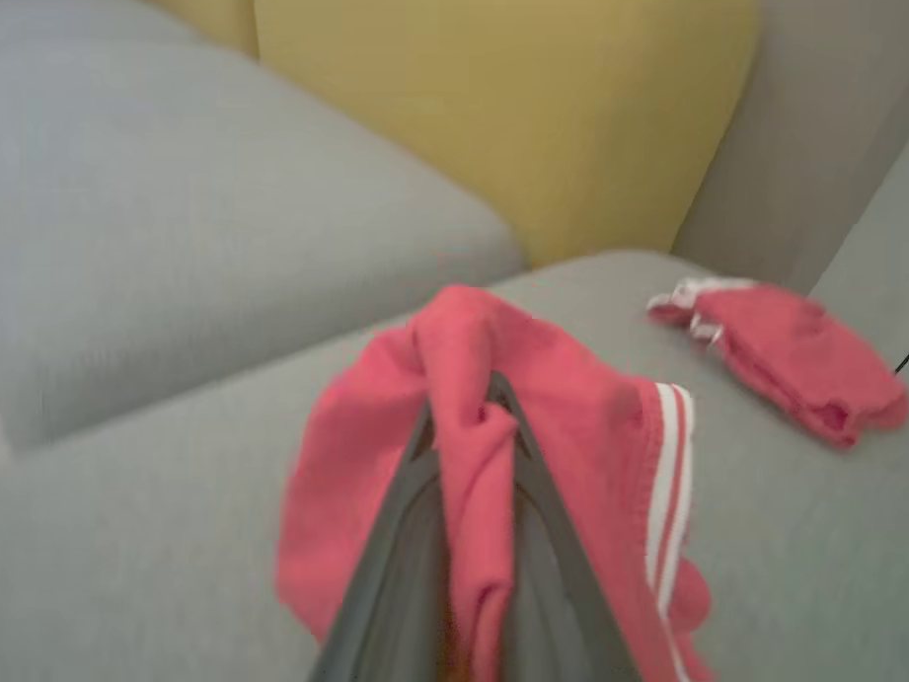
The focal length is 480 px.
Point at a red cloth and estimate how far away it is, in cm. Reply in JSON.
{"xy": [791, 349], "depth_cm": 35.6}
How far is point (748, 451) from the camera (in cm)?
31.5
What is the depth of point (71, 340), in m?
0.368
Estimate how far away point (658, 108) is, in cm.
57.2
